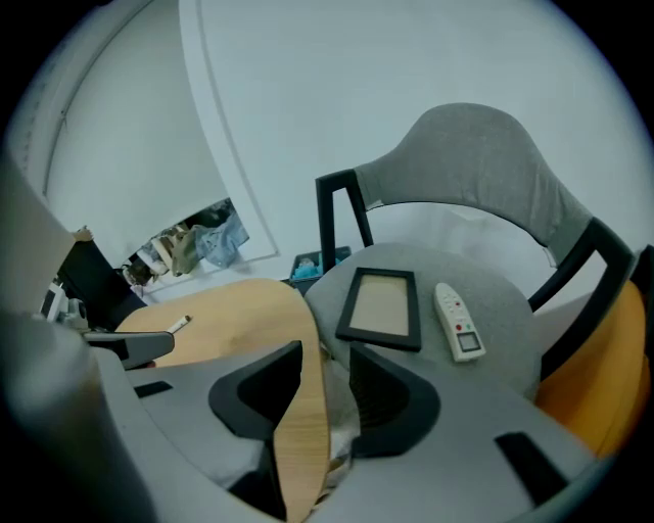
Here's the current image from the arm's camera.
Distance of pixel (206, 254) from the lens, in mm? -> 756mm
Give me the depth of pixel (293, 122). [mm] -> 458mm
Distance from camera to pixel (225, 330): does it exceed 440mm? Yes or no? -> No
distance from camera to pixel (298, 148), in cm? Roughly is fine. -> 52cm
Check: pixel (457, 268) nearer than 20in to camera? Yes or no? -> Yes
